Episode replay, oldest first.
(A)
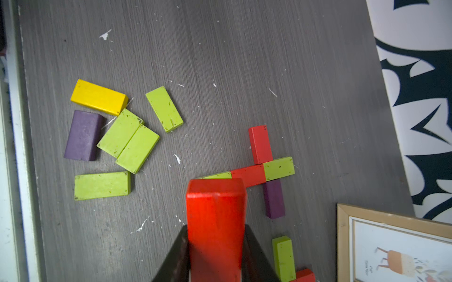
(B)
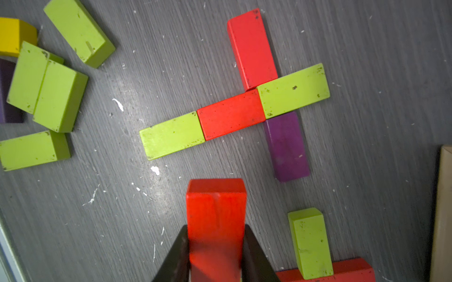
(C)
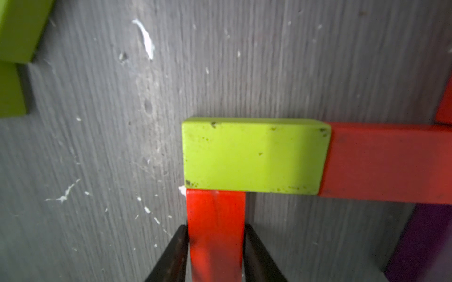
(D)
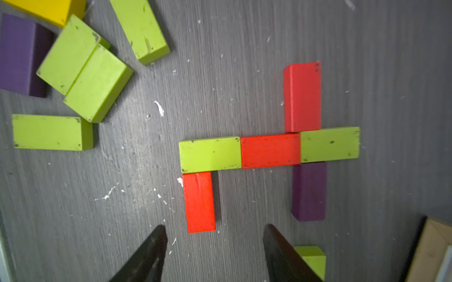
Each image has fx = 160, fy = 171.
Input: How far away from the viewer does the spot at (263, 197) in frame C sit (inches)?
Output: 3.4
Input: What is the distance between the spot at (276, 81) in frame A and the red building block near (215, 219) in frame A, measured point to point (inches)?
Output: 11.8
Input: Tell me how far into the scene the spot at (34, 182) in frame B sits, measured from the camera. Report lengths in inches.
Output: 7.0
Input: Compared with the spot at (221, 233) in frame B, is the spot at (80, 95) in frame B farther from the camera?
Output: yes
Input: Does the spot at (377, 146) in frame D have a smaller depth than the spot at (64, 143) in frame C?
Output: no
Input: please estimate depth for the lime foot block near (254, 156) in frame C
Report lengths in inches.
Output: 2.5
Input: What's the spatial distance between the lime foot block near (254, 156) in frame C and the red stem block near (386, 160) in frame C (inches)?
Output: 2.0
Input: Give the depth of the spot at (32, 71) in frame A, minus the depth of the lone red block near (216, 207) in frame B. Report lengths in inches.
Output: 5.5
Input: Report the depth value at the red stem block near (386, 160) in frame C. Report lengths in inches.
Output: 2.4
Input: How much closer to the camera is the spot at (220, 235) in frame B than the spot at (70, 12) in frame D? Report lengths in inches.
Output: 2.5
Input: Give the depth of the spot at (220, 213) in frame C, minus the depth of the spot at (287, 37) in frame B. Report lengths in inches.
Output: -3.1
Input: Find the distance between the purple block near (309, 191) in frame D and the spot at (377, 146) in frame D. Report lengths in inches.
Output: 3.7
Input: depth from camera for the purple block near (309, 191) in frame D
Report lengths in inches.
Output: 6.2
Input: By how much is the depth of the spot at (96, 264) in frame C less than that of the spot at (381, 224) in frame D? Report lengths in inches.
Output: 2.6
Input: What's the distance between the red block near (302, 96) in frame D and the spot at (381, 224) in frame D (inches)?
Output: 6.6
